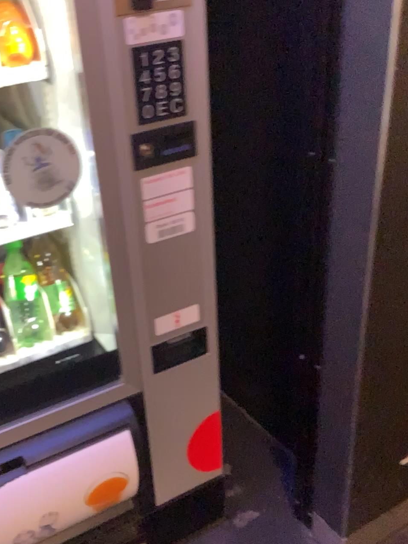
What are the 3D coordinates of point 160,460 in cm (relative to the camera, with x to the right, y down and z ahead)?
(-9, 41, 145)

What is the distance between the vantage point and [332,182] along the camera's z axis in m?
1.18

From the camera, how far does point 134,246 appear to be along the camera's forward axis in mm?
1214

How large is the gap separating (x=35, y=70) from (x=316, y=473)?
1.06 metres

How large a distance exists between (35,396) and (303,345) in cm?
70

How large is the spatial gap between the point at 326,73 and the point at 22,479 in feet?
2.84

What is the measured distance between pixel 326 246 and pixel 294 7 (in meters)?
0.47

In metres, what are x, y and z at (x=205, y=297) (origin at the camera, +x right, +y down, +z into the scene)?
(0.00, 0.05, 1.35)

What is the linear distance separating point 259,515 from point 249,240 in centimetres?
70

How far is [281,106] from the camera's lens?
1470 millimetres

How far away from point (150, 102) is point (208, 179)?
196 millimetres

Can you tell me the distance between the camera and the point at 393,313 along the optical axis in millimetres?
1261

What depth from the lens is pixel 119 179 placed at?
1139 mm

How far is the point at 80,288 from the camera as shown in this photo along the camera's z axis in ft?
4.72

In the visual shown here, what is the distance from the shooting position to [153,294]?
1282 millimetres

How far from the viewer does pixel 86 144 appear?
3.71 ft

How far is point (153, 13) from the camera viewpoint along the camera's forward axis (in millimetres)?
1058

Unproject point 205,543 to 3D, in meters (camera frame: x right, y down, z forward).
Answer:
(0.00, 0.66, 1.62)
